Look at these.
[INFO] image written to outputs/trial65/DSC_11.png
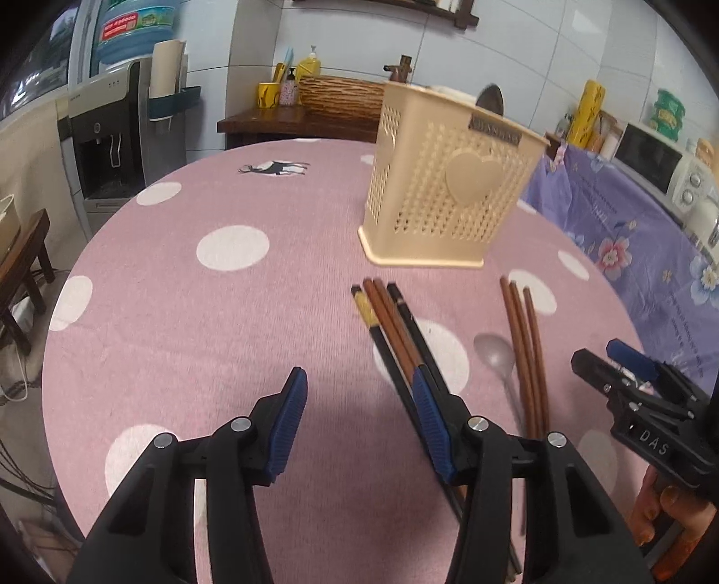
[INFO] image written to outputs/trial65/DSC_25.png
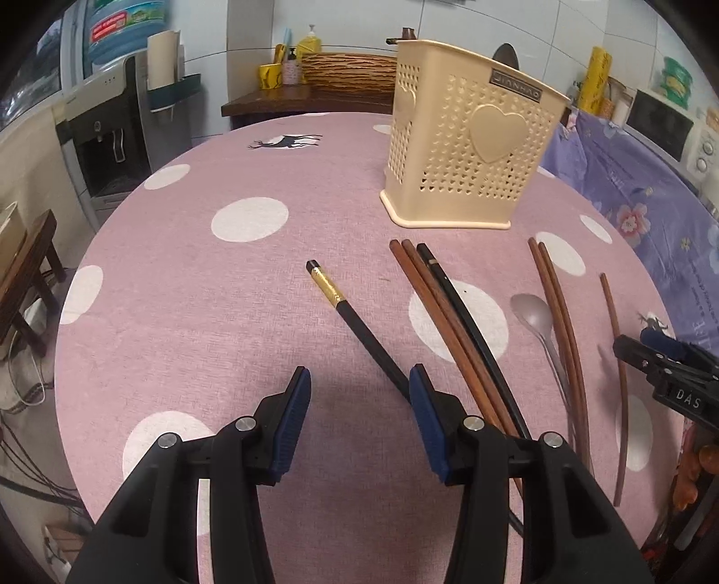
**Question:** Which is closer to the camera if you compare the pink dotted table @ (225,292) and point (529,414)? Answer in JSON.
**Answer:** {"answer": "point (529,414)"}

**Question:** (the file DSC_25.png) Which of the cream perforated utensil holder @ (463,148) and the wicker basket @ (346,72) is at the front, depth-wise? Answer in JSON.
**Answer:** {"answer": "cream perforated utensil holder"}

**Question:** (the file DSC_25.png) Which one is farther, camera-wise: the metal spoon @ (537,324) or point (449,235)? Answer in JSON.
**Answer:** {"answer": "point (449,235)"}

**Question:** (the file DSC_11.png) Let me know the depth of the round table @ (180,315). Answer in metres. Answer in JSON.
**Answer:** {"answer_m": 0.171}

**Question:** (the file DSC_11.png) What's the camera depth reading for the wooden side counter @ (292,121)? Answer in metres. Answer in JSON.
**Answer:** {"answer_m": 0.640}

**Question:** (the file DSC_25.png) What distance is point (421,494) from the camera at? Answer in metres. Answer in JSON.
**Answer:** {"answer_m": 0.104}

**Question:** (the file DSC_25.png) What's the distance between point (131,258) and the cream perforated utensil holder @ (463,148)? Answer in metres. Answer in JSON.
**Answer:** {"answer_m": 0.289}

